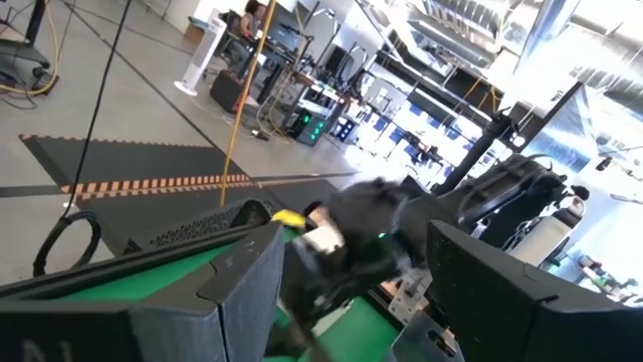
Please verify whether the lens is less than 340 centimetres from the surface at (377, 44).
no
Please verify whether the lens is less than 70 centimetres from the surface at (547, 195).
yes
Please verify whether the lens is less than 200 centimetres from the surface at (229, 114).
no
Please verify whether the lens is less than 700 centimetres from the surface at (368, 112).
yes
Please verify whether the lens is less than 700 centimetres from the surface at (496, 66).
yes
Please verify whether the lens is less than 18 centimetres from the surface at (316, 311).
no
